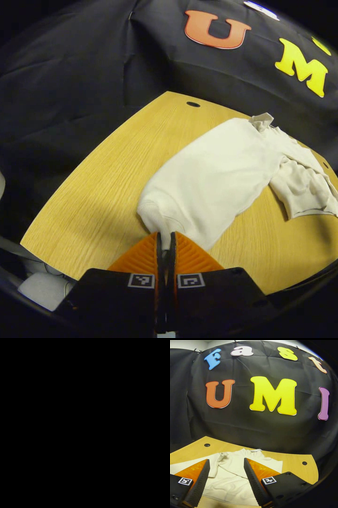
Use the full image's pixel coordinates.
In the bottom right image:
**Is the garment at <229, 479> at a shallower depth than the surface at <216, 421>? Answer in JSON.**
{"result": true}

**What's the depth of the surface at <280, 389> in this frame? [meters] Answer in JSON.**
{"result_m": 0.577}

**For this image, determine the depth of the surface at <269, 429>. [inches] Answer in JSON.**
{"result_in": 26.1}

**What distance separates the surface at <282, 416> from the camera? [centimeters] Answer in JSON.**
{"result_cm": 62.0}

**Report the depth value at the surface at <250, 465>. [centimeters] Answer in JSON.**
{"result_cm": 12.1}

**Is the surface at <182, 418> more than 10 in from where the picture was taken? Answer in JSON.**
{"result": true}

